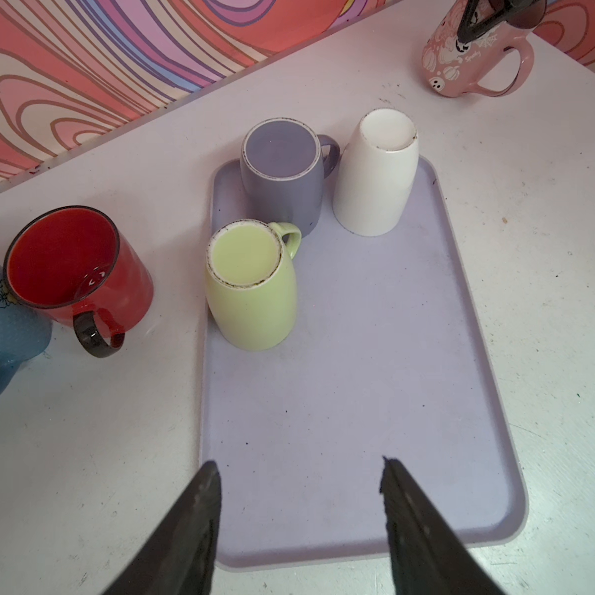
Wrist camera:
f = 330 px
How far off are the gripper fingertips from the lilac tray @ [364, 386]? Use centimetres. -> ~23 centimeters
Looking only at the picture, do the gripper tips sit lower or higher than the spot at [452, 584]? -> higher
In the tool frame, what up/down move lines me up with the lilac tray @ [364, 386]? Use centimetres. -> down by 13 centimeters
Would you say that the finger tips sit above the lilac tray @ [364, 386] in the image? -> no
